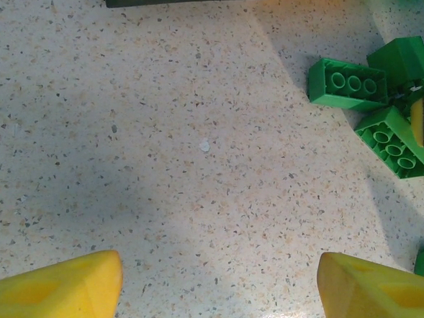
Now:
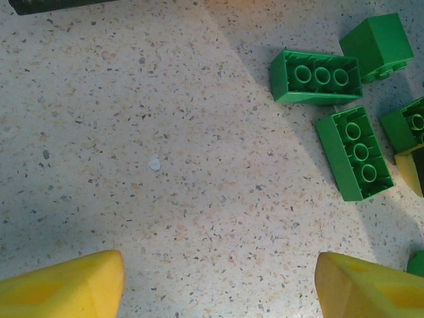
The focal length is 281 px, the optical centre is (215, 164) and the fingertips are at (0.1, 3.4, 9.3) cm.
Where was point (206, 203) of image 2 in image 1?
[246, 185]
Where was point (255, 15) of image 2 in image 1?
[295, 25]
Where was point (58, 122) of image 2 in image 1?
[126, 102]
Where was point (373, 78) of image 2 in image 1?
[398, 89]
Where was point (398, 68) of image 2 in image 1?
[419, 83]
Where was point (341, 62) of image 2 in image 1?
[371, 73]
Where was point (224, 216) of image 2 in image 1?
[260, 197]
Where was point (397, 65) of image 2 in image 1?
[418, 80]
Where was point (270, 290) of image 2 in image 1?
[296, 267]
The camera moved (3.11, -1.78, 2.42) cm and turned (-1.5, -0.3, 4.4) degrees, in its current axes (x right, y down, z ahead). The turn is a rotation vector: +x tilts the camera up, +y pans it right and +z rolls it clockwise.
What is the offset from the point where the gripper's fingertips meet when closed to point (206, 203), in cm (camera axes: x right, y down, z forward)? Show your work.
Match in image 1: (246, 185)
Lens distortion: small
Corrected for the turn = (246, 185) rotated by (1.5, 0.3, -4.4) degrees = (249, 175)
Disparity in x = 249 - 206 = 43 px
Pixels from centre = 249 - 215 = 34 px
Depth = (focal length * move right - pixels from centre * move ahead) / disparity = (281 * 3.11 - 34 * 2.42) / 43 = (873.91 - 82.28) / 43 = 791.63 / 43 = 18.4 cm
Right of the camera = (x - centre x) * depth / focal length = (206 - 215) * 18.4 / 281 = -0.6 cm
Down from the camera = (y - centre y) * depth / focal length = (203 - 164) * 18.4 / 281 = 2.6 cm
From the fingertips = (right, down, depth) - fingertips = (-0.6, 2.6, 18.4) - (0.1, 3.4, 9.3) = (-0.7, -0.8, 9.1) cm
Between the fingers? no
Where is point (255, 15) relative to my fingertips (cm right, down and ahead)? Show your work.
Match in image 1: (295, 25)
Lens distortion: small
Corrected for the turn = (295, 25) rotated by (1.5, 0.3, -4.4) degrees = (286, 10)
Disparity in x = 286 - 255 = 31 px
Pixels from centre = 286 - 215 = 71 px
Depth = (focal length * move right - pixels from centre * move ahead) / disparity = (281 * 3.11 - 71 * 2.42) / 31 = (873.91 - 171.82) / 31 = 702.09 / 31 = 22.6 cm
Right of the camera = (x - centre x) * depth / focal length = (255 - 215) * 22.6 / 281 = 3.2 cm
Down from the camera = (y - centre y) * depth / focal length = (15 - 164) * 22.6 / 281 = -12.0 cm
From the fingertips = (right, down, depth) - fingertips = (3.2, -12.0, 22.6) - (0.1, 3.4, 9.3) = (3.1, -15.4, 13.3) cm
Between the fingers? no
